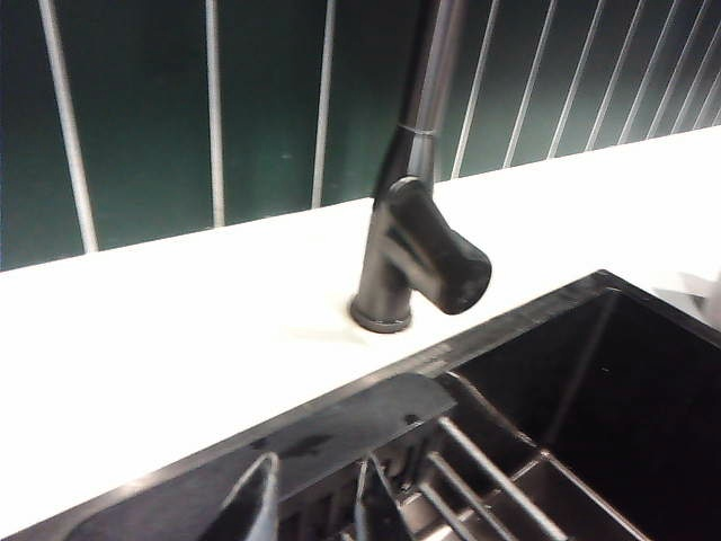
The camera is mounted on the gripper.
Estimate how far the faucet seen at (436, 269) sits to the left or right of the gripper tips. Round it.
4 cm right to line up with the faucet seen at (436, 269).

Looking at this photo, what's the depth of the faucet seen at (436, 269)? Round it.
I'd estimate 28 cm.

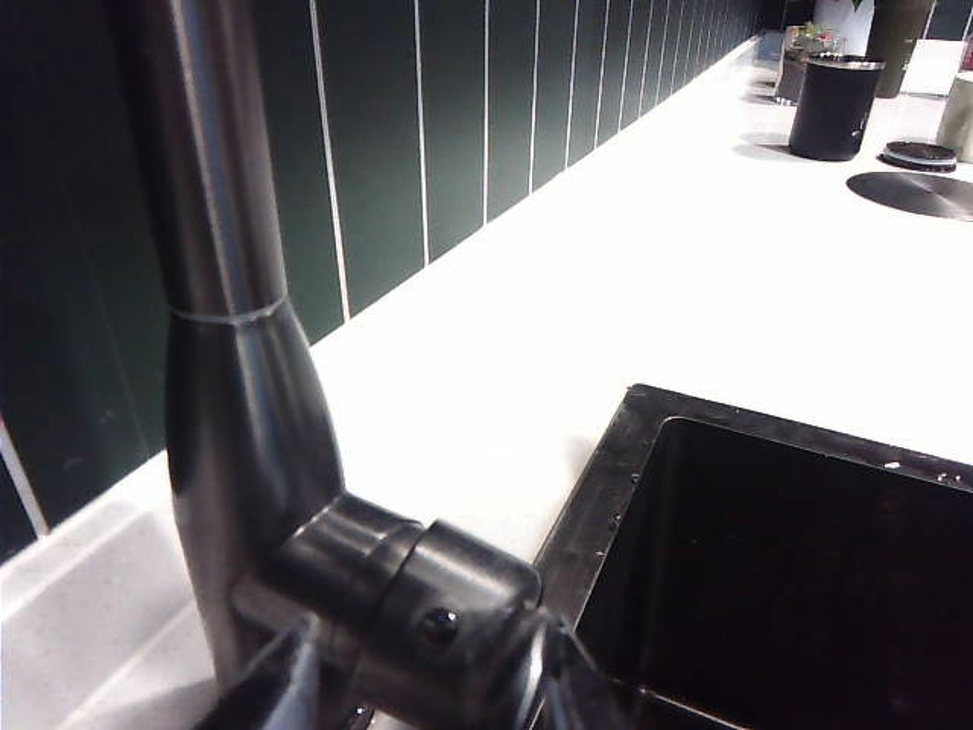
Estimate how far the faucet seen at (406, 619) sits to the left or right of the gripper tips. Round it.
1 cm left to line up with the faucet seen at (406, 619).

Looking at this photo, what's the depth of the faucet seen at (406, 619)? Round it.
I'd estimate 15 cm.

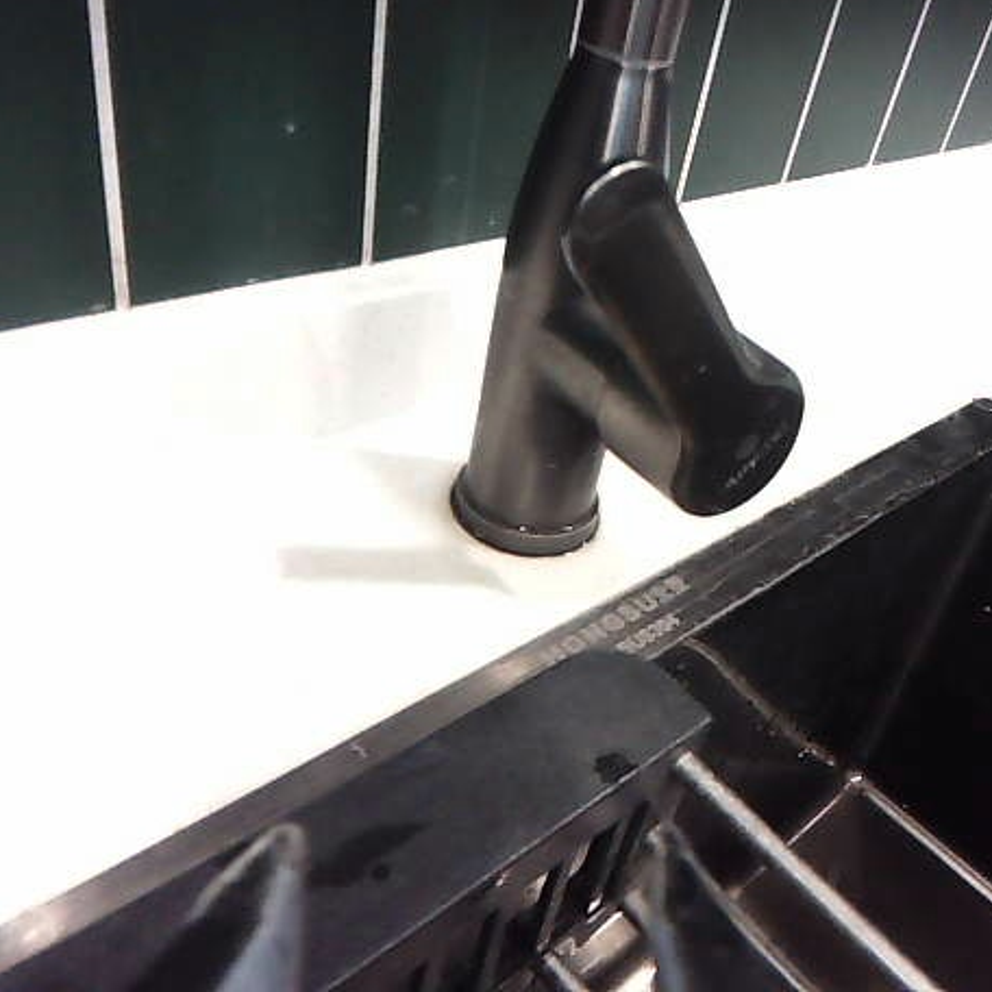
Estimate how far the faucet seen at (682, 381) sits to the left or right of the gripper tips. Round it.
3 cm right to line up with the faucet seen at (682, 381).

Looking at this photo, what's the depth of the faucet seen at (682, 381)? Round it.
I'd estimate 21 cm.

